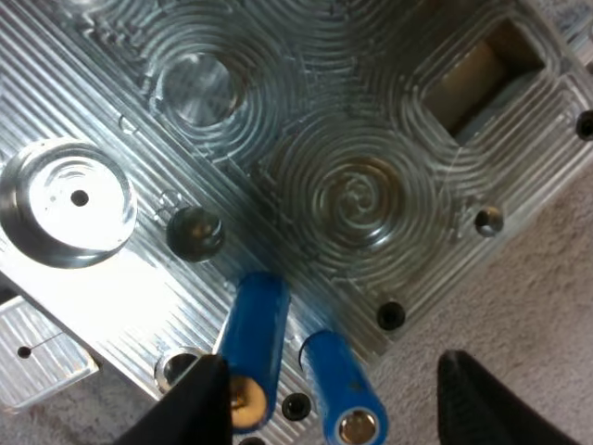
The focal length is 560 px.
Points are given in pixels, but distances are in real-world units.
The vector from the point at column 536, row 243 to the point at column 373, row 305 has a length of 4.3 inches.
From the viewpoint of this photo, the point at column 98, row 123 is 6.8 inches away.
Judging by eye, the point at column 86, row 34 is 6.6 inches from the camera.
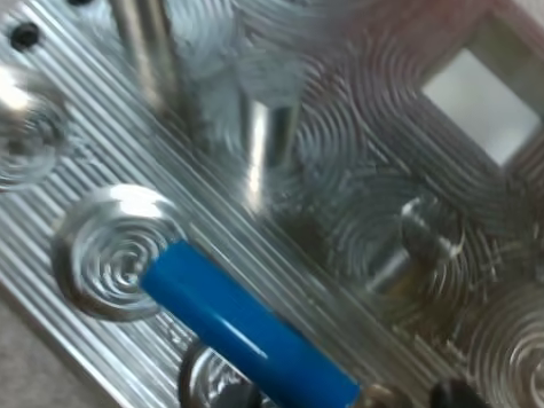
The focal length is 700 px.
The vector from the point at column 400, row 69 to the point at column 170, row 47 has a length of 2.9 inches.
From the viewpoint of this photo, the point at column 230, row 214 is 8.3 inches away.
Judging by eye, the point at column 170, row 47 is 8.8 inches from the camera.
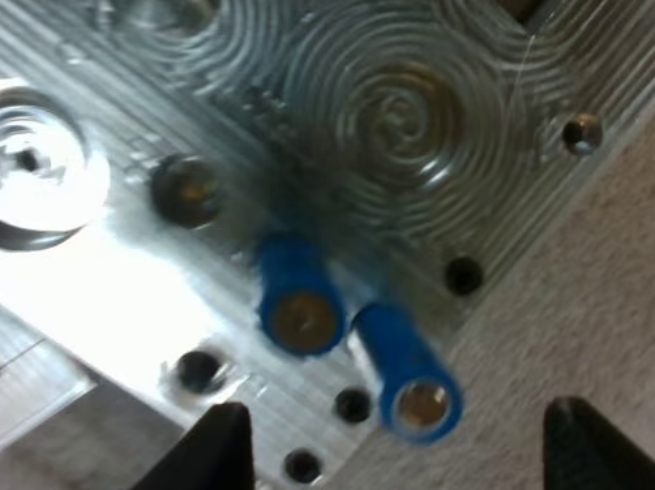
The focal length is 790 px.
The vector from the point at column 105, row 374 to the point at column 349, row 29 has a length of 4.1 inches.
From the viewpoint of this photo, the point at column 148, row 60 is 7.3 inches away.
Judging by eye, the point at column 101, row 292 is 7.8 inches from the camera.
